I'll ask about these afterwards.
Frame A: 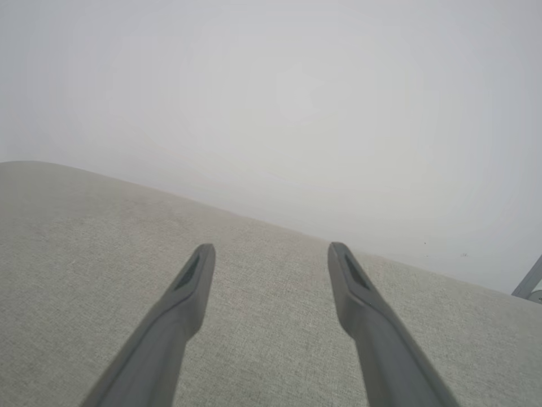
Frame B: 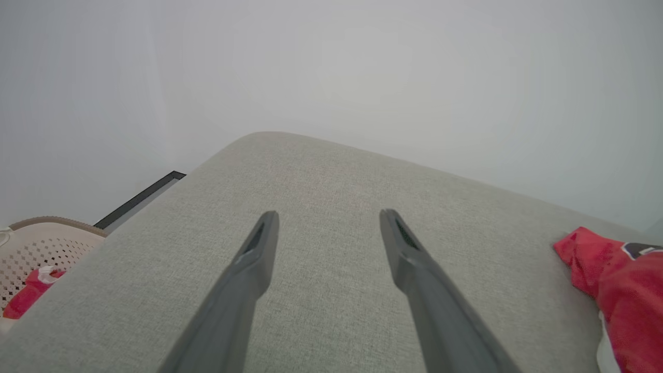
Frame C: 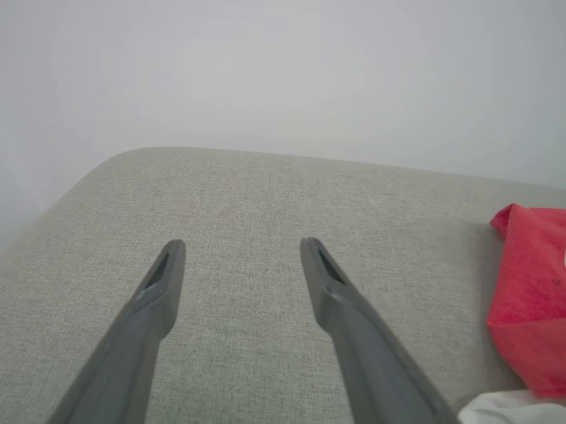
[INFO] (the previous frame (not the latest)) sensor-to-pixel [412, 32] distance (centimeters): 49
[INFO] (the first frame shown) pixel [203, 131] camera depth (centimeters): 53
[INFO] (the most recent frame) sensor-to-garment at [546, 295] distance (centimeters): 22
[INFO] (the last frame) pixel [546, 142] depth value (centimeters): 60
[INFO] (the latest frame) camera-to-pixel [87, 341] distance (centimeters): 18
